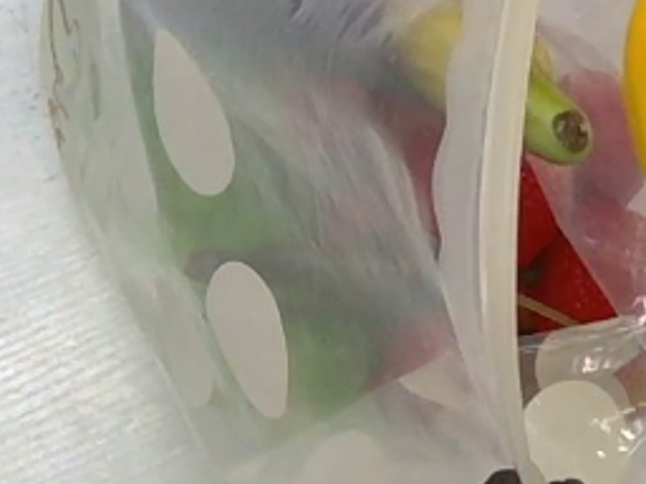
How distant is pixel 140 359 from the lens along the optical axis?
1.090 ft

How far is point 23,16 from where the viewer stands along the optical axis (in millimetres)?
349

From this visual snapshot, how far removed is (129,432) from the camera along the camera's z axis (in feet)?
1.074

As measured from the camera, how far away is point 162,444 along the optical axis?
0.328 metres

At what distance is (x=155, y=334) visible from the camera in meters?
0.324
